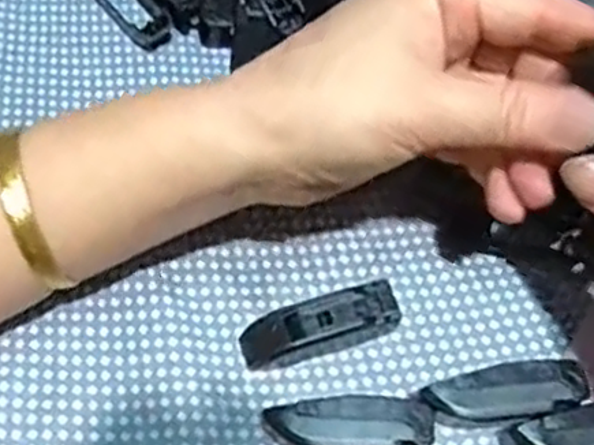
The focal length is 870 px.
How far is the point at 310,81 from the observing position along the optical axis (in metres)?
0.25

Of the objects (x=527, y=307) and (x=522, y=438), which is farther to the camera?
(x=527, y=307)

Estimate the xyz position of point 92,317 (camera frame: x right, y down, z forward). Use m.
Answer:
(-0.074, 0.034, 0.312)

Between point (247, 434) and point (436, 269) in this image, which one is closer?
point (247, 434)

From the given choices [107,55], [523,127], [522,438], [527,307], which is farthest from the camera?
[107,55]

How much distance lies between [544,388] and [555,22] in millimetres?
121

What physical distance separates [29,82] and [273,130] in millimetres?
157

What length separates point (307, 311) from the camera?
0.30 m

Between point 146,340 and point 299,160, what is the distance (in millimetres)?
98

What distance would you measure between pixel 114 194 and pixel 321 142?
0.07 m

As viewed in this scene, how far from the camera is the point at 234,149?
256 millimetres

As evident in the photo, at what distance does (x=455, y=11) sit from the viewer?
0.837ft

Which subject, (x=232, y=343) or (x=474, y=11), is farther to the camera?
(x=232, y=343)

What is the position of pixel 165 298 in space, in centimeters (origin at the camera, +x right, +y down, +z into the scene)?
(-4.7, 2.7, 31.4)

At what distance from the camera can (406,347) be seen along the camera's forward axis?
313 millimetres

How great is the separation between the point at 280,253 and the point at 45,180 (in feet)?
0.33

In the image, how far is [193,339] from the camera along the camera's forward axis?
0.31 meters

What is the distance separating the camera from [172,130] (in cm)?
25.7

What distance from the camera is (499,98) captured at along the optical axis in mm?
243

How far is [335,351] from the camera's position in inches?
12.33

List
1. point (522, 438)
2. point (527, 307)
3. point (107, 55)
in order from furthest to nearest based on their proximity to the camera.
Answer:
1. point (107, 55)
2. point (527, 307)
3. point (522, 438)

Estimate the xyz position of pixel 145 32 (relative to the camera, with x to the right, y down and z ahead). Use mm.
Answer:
(-65, -82, 368)
